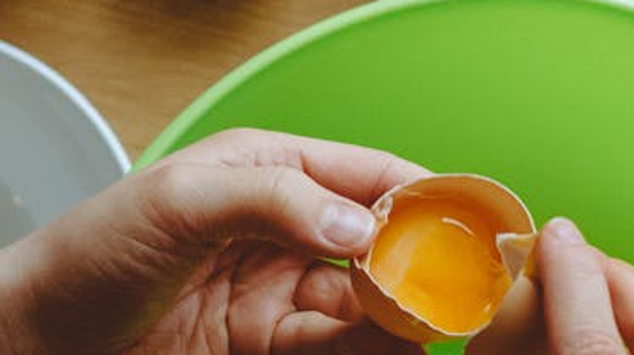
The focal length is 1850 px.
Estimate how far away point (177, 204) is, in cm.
47.8
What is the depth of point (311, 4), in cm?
61.3
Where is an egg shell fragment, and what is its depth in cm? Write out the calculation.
Location: (437, 189)
Opposite edges: (373, 320), (495, 180)
Size in the image = sqrt((495 - 373)^2 + (320 - 180)^2) = 186 px
True size ≈ 4.8 cm
Distance = focal length * true size / size in the image = 1850 * 4.8 / 186 = 47.7 cm
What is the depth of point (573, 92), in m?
0.584
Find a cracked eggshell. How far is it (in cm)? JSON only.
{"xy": [515, 306], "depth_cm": 46.5}
